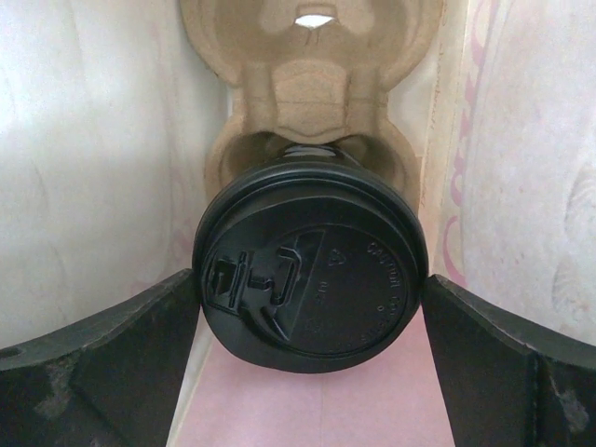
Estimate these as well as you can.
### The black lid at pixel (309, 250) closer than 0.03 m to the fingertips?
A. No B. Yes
B

